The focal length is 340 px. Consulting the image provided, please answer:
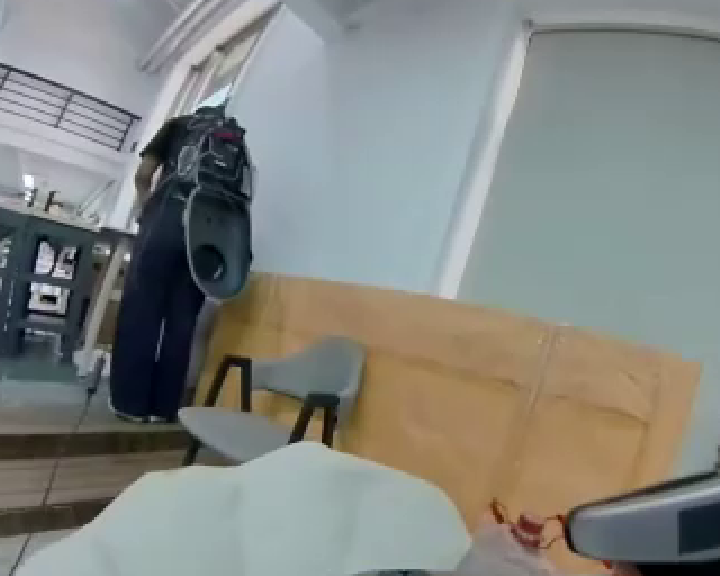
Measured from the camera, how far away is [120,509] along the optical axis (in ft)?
1.257

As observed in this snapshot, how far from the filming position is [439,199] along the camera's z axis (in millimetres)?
1299

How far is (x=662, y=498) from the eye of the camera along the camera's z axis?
96 mm

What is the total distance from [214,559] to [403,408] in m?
0.754

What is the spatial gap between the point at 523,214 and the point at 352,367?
0.869 meters

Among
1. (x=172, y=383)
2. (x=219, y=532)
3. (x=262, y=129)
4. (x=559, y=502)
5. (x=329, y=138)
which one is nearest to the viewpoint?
(x=219, y=532)

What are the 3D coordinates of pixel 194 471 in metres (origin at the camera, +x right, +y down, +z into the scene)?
(-0.287, 0.286, 0.485)

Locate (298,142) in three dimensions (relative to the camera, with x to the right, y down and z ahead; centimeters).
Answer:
(-35.7, -84.4, 201.6)

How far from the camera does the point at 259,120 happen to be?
8.020 ft

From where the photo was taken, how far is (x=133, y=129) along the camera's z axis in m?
5.383

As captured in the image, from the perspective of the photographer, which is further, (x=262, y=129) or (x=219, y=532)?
(x=262, y=129)

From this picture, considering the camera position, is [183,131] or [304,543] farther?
[183,131]

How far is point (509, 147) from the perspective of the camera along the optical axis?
139.2cm

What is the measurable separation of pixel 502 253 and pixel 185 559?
1.314 meters

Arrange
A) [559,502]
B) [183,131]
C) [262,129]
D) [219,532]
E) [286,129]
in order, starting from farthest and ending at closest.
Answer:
[262,129], [286,129], [183,131], [559,502], [219,532]

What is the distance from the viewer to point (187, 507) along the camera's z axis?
431mm

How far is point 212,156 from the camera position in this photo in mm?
1493

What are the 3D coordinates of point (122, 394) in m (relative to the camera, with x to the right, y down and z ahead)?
(-1.064, 0.403, 1.315)

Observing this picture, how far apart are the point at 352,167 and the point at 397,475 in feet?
4.678

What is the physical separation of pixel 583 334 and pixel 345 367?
762 millimetres

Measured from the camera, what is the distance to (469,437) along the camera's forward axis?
89.3 centimetres

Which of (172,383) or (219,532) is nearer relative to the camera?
(219,532)

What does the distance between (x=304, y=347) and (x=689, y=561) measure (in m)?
1.376
